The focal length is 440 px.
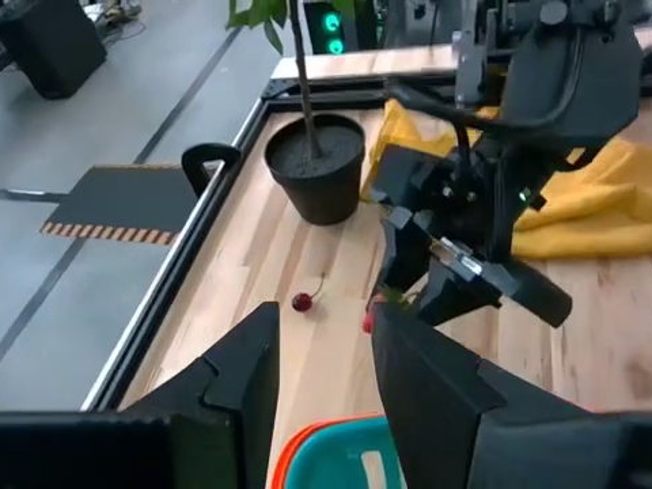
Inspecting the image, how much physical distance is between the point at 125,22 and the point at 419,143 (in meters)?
4.294

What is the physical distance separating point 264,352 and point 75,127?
3199 mm

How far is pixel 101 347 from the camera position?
1.534m

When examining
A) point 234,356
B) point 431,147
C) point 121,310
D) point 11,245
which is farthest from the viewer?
point 11,245

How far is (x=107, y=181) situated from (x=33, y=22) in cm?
150.3

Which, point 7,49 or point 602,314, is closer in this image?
point 602,314

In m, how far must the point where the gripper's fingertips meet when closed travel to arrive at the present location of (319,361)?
0.348

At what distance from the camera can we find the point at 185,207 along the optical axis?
196.3 cm

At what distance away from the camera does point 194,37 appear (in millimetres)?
3324

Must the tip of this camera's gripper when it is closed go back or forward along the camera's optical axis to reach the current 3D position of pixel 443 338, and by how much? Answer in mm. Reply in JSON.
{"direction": "back", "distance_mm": 24}

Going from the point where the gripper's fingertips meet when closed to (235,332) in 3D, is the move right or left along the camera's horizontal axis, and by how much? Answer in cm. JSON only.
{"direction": "left", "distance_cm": 2.0}

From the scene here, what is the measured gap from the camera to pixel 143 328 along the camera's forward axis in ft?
1.600

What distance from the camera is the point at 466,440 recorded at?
0.210ft

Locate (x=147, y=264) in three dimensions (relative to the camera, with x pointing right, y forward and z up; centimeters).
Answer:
(-74.0, 176.8, -8.2)

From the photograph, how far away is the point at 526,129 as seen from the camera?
23.4 cm

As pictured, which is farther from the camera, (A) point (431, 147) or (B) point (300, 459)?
(A) point (431, 147)

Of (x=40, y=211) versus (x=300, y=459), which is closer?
(x=300, y=459)

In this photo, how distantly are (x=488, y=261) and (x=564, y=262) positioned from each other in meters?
0.246

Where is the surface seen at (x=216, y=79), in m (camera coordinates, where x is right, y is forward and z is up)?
(-0.702, 2.769, 1.054)

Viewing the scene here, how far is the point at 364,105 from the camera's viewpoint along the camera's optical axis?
28.33 inches

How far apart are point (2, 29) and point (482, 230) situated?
3590 millimetres

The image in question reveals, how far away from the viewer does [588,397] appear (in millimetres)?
381

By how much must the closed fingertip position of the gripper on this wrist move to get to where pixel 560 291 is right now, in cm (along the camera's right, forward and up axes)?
(13.1, 14.9, -0.7)

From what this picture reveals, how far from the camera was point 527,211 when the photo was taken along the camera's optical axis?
1.607 feet

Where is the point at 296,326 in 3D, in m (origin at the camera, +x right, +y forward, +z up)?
(-0.032, 0.474, -0.089)

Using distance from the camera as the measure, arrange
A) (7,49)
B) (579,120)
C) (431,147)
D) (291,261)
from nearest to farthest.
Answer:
(579,120)
(291,261)
(431,147)
(7,49)

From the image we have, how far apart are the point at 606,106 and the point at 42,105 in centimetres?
370.3
